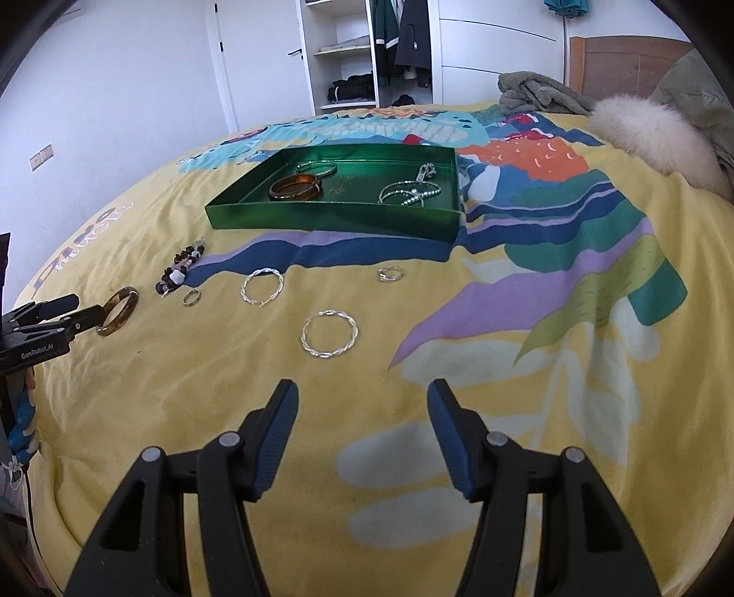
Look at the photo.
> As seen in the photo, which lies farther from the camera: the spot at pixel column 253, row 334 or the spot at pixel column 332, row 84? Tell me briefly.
The spot at pixel column 332, row 84 is more distant.
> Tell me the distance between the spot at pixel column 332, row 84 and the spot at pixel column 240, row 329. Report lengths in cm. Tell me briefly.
Roughly 194.8 centimeters in a straight line.
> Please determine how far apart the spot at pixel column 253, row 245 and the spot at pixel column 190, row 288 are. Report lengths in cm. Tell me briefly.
It comes to 8.1 centimeters.
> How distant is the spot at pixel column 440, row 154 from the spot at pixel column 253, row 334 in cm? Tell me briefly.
About 37.5 centimeters apart.
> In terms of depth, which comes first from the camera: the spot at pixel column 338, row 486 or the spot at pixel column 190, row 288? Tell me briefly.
The spot at pixel column 338, row 486 is nearer the lens.
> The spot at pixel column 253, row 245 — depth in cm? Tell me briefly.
About 27.2 centimeters from the camera.
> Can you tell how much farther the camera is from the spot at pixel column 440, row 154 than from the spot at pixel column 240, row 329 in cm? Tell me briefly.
Looks like 17.5 centimeters.
